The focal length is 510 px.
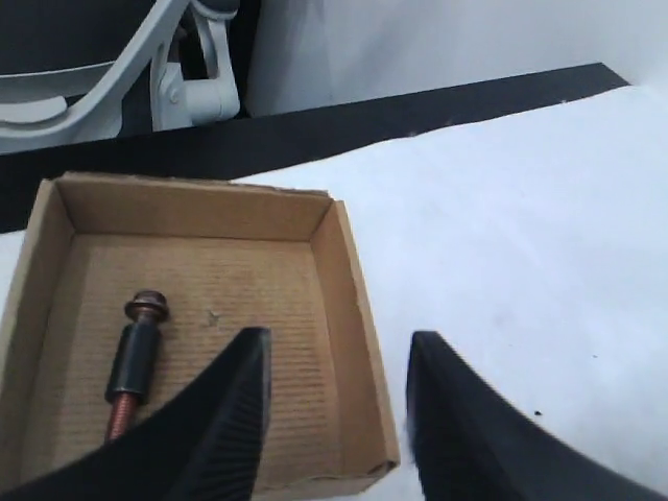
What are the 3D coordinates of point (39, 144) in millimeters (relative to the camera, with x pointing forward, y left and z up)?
(541, 307, 87)

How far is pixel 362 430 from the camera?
0.235m

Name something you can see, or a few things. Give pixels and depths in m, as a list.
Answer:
- open brown cardboard box (350,303): 0.267 m

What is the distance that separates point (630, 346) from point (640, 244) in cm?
11.6

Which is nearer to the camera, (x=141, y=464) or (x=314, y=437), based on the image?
(x=141, y=464)

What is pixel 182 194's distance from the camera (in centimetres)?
28.4

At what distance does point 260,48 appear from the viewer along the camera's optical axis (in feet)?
4.489

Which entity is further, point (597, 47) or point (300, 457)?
point (597, 47)

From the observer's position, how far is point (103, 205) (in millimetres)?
277

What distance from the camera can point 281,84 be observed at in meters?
1.332

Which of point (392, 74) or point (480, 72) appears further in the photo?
point (392, 74)

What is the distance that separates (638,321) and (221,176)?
30.7 centimetres

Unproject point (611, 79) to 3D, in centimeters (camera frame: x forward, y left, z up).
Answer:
(64.1, -34.0, 18.3)

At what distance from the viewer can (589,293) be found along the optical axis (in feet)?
1.217

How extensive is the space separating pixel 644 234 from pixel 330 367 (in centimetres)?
31.9

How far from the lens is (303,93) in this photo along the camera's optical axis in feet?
4.146

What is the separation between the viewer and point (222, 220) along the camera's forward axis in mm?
302

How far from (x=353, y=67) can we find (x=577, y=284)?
2.686 feet
